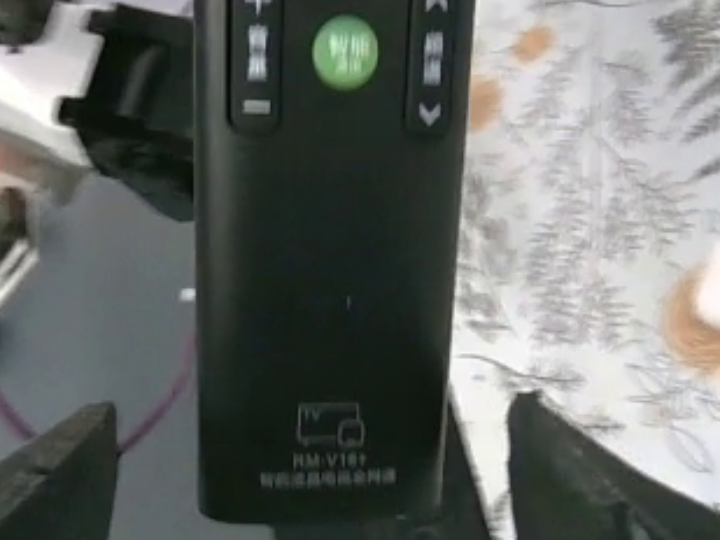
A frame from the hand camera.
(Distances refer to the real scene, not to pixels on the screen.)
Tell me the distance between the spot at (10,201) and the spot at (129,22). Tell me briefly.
~503mm
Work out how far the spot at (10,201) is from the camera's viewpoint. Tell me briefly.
Its depth is about 869mm.
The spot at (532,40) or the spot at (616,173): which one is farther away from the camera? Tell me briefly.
The spot at (532,40), by depth.
